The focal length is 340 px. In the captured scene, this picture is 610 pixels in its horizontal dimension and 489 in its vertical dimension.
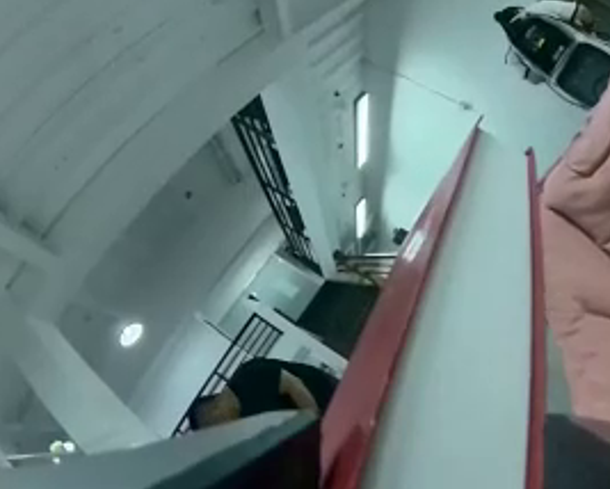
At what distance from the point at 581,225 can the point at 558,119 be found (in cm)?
242.9

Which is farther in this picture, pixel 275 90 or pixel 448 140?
pixel 448 140

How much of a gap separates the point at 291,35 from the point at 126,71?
1042mm

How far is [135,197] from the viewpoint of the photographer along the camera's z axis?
1.930 metres

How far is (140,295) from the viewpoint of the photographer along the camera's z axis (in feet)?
18.151

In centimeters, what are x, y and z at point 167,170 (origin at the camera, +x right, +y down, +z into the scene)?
(-77.2, -40.2, 196.6)

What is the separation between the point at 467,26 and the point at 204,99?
1.978m

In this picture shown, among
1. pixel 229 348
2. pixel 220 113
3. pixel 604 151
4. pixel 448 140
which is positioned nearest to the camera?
pixel 604 151

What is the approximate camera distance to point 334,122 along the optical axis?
139.63 inches

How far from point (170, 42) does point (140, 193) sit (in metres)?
0.822

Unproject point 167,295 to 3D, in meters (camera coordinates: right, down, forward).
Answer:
(-2.332, 0.846, 6.006)

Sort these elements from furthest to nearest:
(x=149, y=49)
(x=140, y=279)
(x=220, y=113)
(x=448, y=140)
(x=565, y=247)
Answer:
(x=140, y=279), (x=448, y=140), (x=220, y=113), (x=149, y=49), (x=565, y=247)

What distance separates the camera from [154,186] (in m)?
1.947

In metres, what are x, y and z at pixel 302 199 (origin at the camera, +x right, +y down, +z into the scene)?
(-0.036, -0.527, 4.172)

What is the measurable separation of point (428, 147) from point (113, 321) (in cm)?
508.9

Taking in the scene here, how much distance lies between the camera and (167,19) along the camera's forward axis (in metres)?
1.692

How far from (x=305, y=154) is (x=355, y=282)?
2.708m

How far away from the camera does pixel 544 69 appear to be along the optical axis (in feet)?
4.445

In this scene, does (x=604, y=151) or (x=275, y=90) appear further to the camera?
(x=275, y=90)

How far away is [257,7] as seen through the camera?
2.030 metres

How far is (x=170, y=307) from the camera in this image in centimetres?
620.5

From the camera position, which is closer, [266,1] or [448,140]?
[266,1]

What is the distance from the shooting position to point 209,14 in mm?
1844
